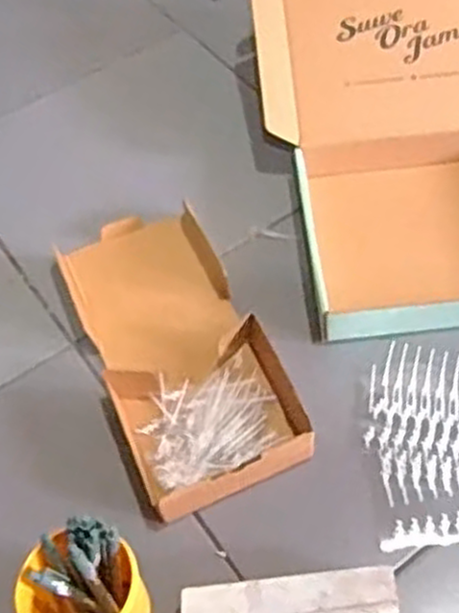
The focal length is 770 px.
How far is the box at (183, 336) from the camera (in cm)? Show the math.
Edge pixels: (121, 219), (242, 490)
Physical span ≈ 31.9 cm
Span in the image = √((242 − 121)² + (490 − 219)²) = 297 px
Depth = focal length × physical span ÷ span in the image = 770 × 31.9 ÷ 297 = 82.7 cm
